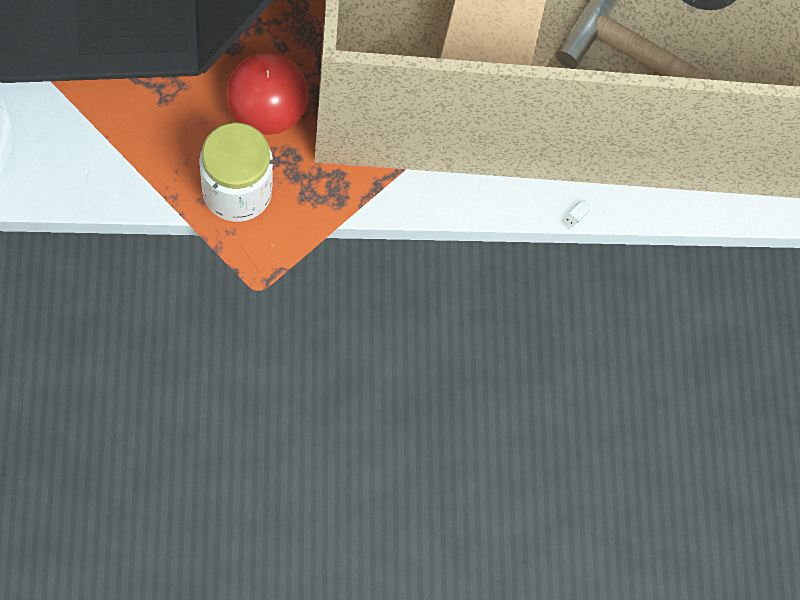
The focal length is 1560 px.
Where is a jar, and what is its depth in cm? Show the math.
Pixel: (236, 172)
Edge pixels: (200, 172), (271, 172)
Apparent span = 271 - 200 = 71 px
True span ~ 6.8 cm
Distance = focal length * true span / apparent span = 1560 * 6.8 / 71 = 149.4 cm
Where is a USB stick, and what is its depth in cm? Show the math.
Pixel: (576, 214)
Edge pixels: (565, 226), (587, 203)
Apparent span = sqrt((587 - 565)**2 + (226 - 203)**2) = 32 px
True span ~ 3.4 cm
Distance = focal length * true span / apparent span = 1560 * 3.4 / 32 = 165.8 cm
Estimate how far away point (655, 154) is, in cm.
154.1
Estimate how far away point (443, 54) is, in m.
1.545
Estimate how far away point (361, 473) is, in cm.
214.5
